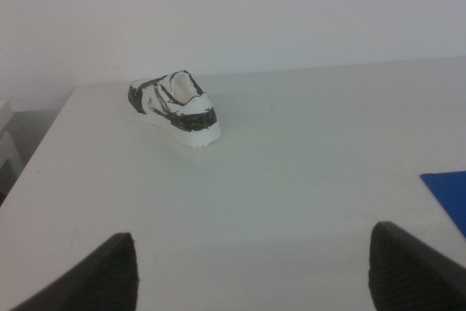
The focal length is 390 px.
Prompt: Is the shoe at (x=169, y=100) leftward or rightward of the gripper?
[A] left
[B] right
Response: A

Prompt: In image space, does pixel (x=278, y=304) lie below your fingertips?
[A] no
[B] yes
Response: B

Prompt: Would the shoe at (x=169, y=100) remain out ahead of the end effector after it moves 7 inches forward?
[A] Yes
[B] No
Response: A

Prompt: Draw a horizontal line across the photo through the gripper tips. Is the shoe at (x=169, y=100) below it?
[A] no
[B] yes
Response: A

